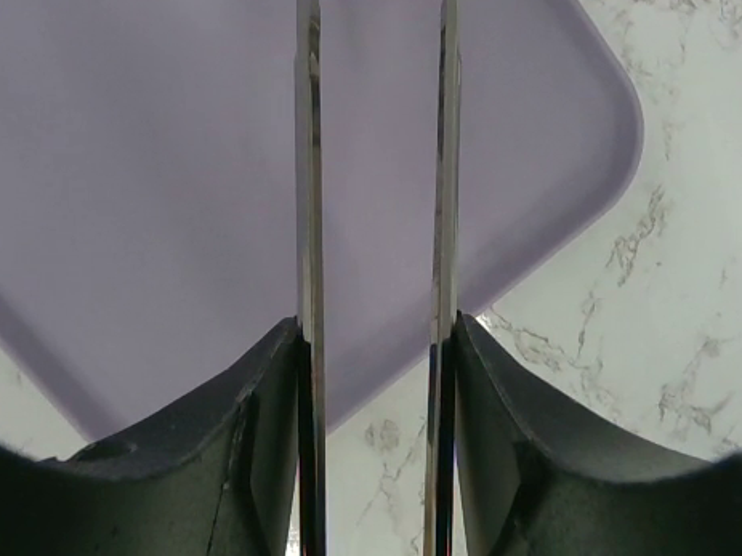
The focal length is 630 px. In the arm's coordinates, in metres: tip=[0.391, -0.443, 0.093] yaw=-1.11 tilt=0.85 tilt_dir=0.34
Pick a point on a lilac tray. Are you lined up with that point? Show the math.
Lilac tray: at (79, 31)
Spot straight below the gripper: (350, 298)
Error right in the picture ≈ -0.089 m
Error up in the picture ≈ 0.090 m
Picture right, in the arm's axes = (cos(yaw), sin(yaw)) = (cos(-1.11), sin(-1.11)) = (0.445, -0.896)
Picture up, in the arm's axes = (-sin(yaw), cos(yaw)) = (0.896, 0.445)
Move = error right × picture right + error up × picture up = -0.089 × (0.445, -0.896) + 0.090 × (0.896, 0.445) = (0.041, 0.120) m
New position = tip + move = (0.391, -0.443) + (0.041, 0.120) = (0.432, -0.323) m
Length of the move = √(0.041² + 0.120²) = 0.127 m
Lined up (within 0.02 m)? 0.127 ≥ 0.02, so no
